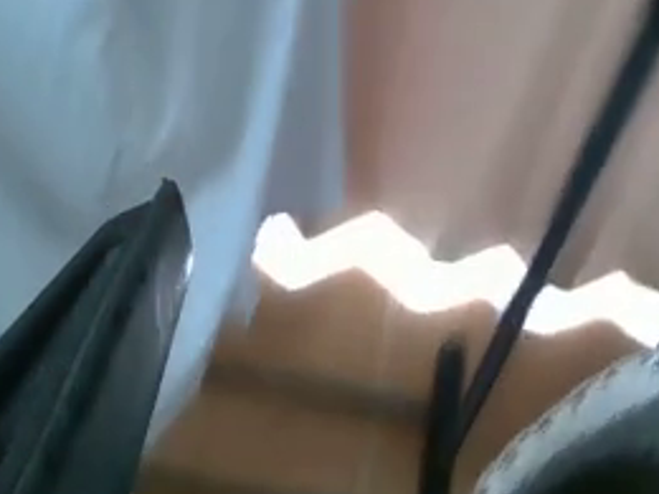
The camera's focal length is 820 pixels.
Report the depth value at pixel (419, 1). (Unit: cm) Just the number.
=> 88.4
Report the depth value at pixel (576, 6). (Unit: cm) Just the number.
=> 85.2
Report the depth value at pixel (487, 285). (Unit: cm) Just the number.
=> 115.9
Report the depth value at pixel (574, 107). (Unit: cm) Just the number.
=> 95.3
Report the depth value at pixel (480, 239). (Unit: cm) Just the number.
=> 119.5
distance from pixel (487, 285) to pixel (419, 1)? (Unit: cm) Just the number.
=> 43.9
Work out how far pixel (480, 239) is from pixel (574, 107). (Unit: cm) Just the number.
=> 29.5
